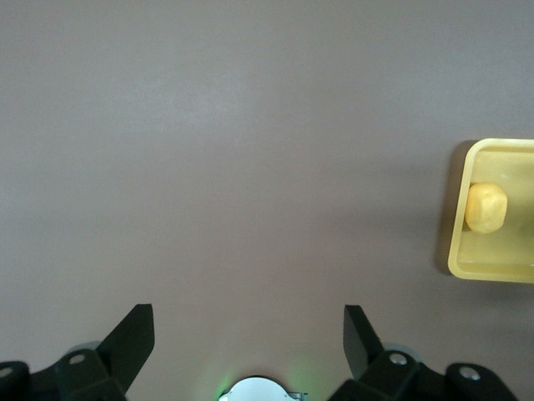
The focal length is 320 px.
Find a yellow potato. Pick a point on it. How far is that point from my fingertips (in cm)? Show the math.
Where the fingertips would meet: at (249, 326), depth: about 16.4 cm
Yellow potato: at (486, 206), depth: about 55.9 cm
Forward = object depth - fingertip depth = 55.9 - 16.4 = 39.5 cm
Right of the fingertips: about 38.9 cm
Down from the fingertips: about -5.8 cm
Straight-line distance = sqrt(forward^2 + right^2 + down^2) = sqrt(39.5^2 + 38.9^2 + (-5.8)^2) = 55.7 cm
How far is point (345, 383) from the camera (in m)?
0.087
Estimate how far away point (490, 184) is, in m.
0.571
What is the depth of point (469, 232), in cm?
61.2
